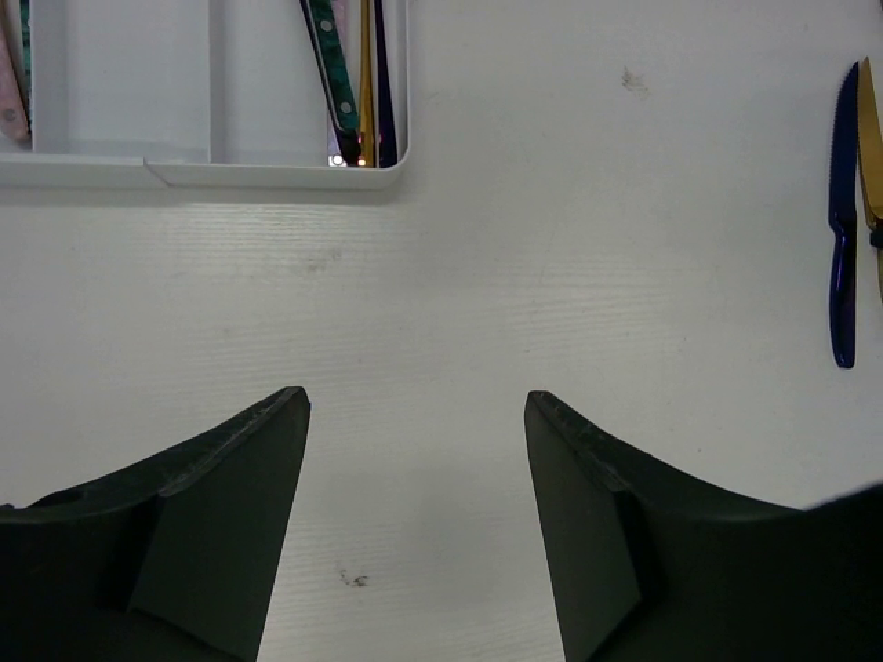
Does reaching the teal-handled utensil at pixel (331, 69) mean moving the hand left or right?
Left
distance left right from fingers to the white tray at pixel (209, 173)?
115 mm left
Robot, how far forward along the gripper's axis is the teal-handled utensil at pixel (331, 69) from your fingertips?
About 213 mm
